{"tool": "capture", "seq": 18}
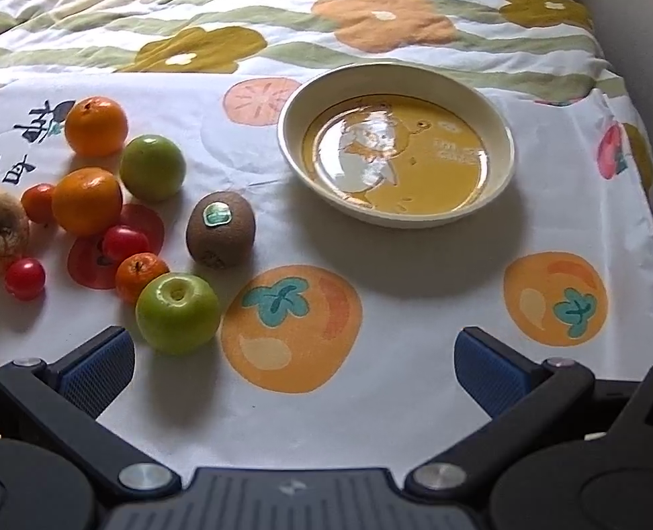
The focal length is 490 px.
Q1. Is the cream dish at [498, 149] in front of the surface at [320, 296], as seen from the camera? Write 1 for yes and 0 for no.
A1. 0

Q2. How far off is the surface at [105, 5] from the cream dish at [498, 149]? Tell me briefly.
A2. That's roughly 998 mm.

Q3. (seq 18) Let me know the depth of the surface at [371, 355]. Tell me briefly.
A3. About 322 mm.

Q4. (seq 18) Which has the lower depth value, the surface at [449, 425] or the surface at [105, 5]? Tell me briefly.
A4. The surface at [449, 425] is in front.

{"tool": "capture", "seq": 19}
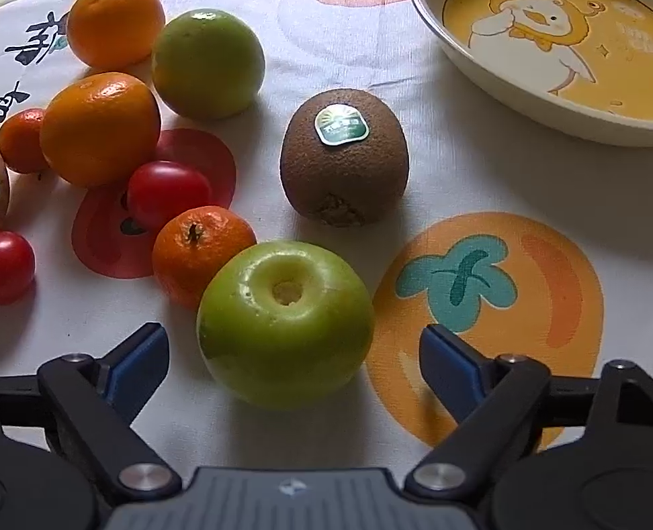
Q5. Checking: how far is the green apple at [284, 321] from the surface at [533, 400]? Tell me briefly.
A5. ~61 mm

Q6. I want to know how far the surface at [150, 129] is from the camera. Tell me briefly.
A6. I'd estimate 205 mm.

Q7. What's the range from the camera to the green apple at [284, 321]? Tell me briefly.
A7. The camera is 118 mm from the green apple at [284, 321].

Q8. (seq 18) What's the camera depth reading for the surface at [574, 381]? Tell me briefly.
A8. Looks like 84 mm.

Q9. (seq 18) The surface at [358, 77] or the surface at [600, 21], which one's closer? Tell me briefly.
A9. That's the surface at [358, 77].

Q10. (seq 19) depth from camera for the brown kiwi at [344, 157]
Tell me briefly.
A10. Close to 171 mm.

